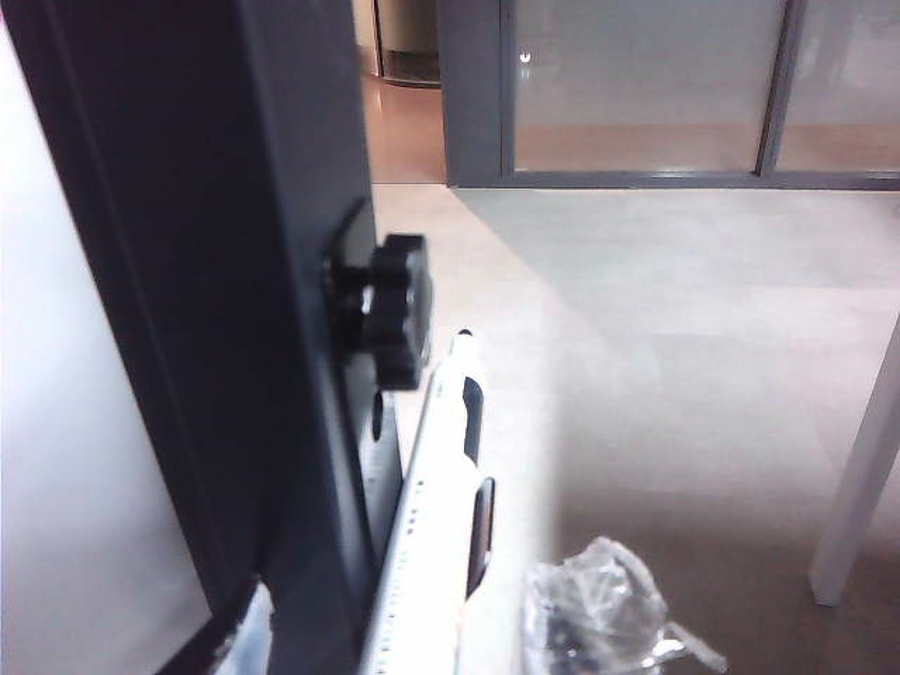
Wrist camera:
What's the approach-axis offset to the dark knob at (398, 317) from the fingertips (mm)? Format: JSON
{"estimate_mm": 14}
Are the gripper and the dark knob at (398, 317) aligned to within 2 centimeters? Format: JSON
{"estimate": false}
